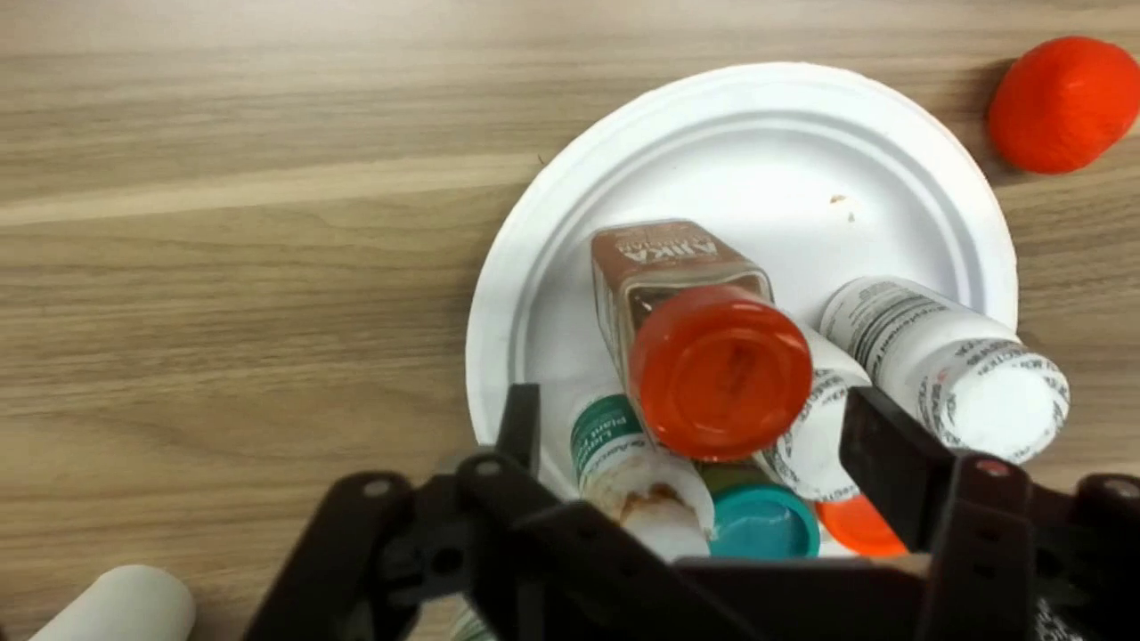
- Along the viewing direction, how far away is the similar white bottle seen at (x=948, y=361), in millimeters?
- 199 millimeters
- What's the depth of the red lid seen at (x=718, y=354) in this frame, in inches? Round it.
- 6 inches
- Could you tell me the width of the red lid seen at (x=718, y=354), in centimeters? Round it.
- 4 centimeters
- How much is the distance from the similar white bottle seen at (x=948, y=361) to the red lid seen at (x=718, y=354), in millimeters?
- 92 millimeters
